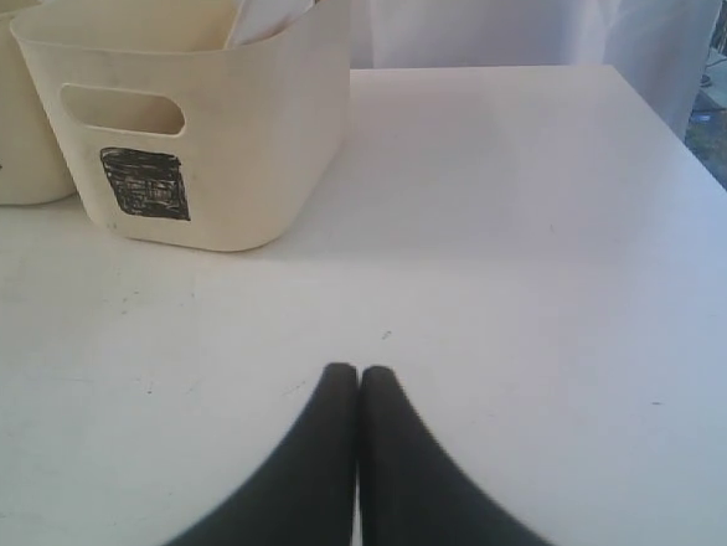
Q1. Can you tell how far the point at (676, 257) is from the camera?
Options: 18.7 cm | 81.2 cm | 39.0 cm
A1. 39.0 cm

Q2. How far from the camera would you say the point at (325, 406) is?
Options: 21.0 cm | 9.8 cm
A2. 9.8 cm

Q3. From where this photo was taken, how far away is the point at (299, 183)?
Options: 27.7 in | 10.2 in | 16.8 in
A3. 16.8 in

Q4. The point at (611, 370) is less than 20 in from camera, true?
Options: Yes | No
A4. Yes

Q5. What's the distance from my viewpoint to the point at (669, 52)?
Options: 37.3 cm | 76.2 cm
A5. 76.2 cm

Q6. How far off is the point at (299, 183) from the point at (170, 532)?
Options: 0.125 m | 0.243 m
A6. 0.243 m

